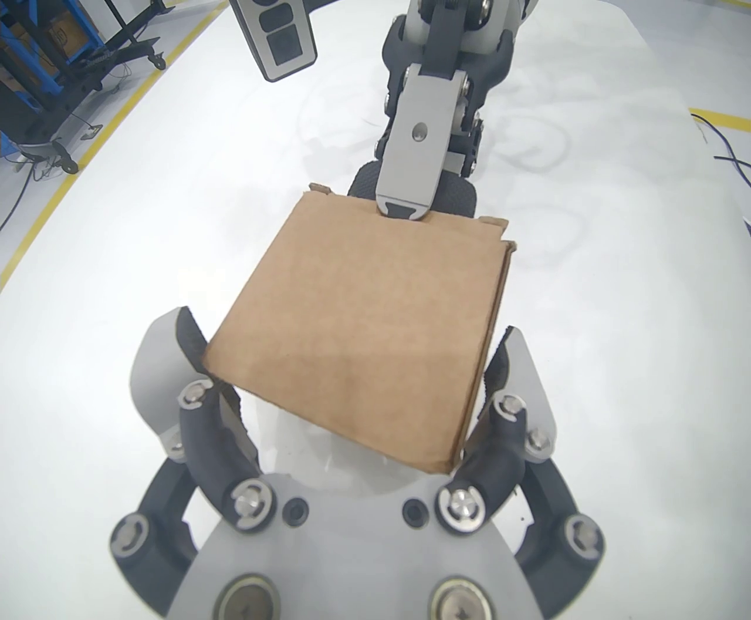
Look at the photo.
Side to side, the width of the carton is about 8.3 centimetres.
